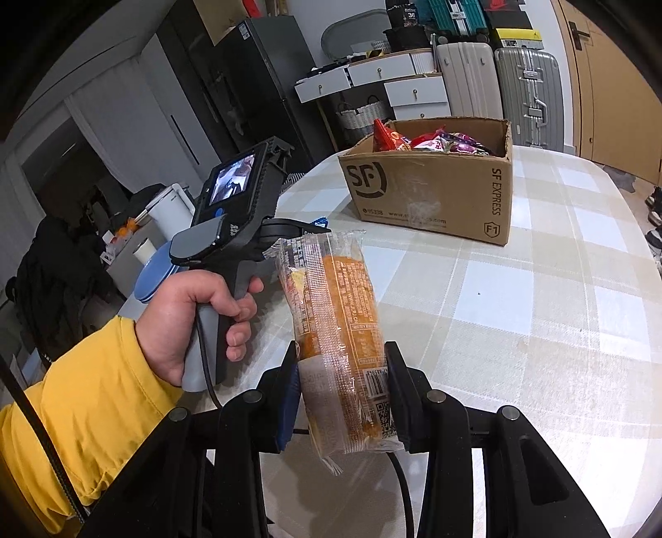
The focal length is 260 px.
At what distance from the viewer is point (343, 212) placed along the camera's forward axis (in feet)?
1.351

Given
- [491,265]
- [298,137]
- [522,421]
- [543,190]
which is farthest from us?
[298,137]

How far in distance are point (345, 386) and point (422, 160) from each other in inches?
9.30

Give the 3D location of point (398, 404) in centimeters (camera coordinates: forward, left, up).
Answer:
(8.3, -2.0, -4.2)

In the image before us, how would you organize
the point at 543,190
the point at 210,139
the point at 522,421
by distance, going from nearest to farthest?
the point at 522,421 < the point at 543,190 < the point at 210,139

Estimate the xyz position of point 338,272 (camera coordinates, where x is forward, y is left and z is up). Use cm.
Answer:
(12.1, 0.2, 0.7)

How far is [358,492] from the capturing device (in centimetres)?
14.3

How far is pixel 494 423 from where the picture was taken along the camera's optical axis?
0.212 feet

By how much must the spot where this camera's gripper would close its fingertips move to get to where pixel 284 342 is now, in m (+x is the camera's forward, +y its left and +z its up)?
(0.136, 0.064, -0.024)

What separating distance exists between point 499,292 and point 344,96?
200.1 centimetres

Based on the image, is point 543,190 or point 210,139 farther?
point 210,139

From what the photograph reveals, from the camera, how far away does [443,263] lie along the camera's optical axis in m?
0.267

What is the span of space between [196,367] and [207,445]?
0.414ft

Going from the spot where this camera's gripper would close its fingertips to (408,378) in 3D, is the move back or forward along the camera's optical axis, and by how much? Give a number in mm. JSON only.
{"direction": "back", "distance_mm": 40}

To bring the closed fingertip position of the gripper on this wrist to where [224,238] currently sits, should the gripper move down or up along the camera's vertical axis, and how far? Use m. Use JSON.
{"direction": "up", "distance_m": 0.069}

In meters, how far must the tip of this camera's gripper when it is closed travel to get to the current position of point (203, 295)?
0.110

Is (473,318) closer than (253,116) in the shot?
Yes

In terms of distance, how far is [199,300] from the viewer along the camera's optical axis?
0.164 metres

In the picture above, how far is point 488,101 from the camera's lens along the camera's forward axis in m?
1.031

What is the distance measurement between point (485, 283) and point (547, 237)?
0.414 feet

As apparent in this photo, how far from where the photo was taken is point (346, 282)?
0.121 m

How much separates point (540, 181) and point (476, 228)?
232 millimetres

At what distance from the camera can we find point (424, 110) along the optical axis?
1.329 m

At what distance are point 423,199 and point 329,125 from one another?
196.2 centimetres

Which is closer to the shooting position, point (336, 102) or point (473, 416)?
point (473, 416)

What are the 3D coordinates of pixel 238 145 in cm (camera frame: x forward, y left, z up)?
(231.3, 114.5, 154.8)

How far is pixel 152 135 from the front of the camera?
7.358 ft
